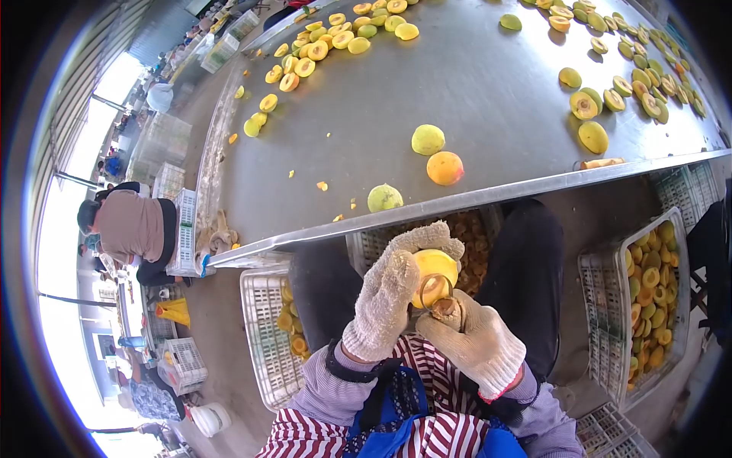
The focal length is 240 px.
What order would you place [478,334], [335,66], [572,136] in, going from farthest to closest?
[335,66] > [572,136] > [478,334]

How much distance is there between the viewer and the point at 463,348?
190mm

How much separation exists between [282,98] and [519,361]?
80.6cm

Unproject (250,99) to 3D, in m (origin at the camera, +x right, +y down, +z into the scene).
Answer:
(-0.499, -0.487, 0.664)

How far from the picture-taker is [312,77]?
553mm

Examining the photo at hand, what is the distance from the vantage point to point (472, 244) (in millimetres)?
690

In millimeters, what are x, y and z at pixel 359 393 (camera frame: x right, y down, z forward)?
(-32, 200, 237)

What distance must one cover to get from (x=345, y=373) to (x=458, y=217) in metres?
0.60

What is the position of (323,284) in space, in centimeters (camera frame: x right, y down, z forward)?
(-10.4, 9.1, 38.4)

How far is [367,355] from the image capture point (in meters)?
0.22

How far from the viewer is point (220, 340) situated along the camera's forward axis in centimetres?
112.2

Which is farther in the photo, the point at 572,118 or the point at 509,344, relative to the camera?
the point at 572,118

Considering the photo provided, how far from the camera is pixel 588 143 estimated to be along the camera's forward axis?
28.0 cm

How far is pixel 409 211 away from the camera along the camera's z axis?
33.6 centimetres

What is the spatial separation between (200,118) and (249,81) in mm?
1788

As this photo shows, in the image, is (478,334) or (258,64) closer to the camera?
(478,334)

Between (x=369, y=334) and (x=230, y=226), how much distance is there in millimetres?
573

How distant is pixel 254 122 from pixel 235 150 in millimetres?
144

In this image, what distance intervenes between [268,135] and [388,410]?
27.22 inches

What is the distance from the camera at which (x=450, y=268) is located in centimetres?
21.0

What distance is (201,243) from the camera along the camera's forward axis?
56.1 centimetres

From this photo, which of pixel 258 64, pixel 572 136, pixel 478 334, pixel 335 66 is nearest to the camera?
pixel 478 334
